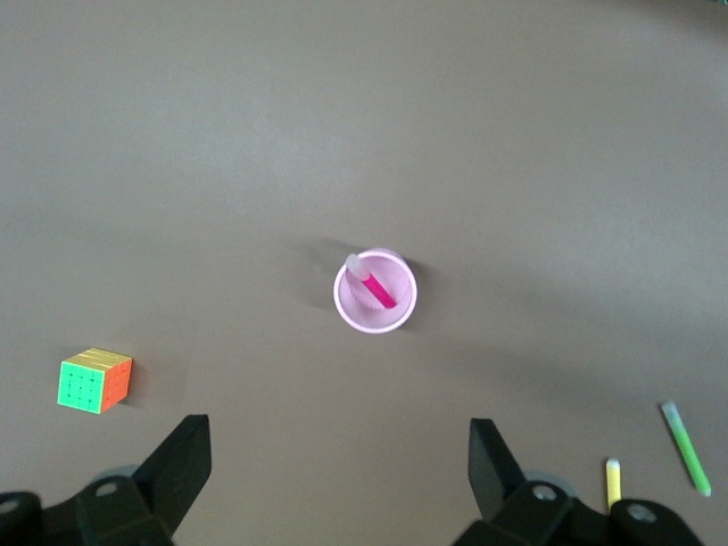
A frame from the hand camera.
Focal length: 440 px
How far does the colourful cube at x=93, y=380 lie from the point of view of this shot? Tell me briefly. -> In camera coordinates, the colourful cube at x=93, y=380 has a depth of 55.6 cm.
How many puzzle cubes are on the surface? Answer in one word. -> One
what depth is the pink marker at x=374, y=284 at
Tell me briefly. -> Looking through the camera, the pink marker at x=374, y=284 is about 50.1 cm away.
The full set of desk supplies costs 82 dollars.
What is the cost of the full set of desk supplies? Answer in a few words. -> 82 dollars
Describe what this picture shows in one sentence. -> Seen from above, a grey surface holds a light pink cup with a pink marker in it, a colourful puzzle cube, and a green and a yellow marker, with black gripper fingers at the bottom edge.
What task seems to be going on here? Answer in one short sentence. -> A robot or hand-held gripper seems to be putting markers into a cup.
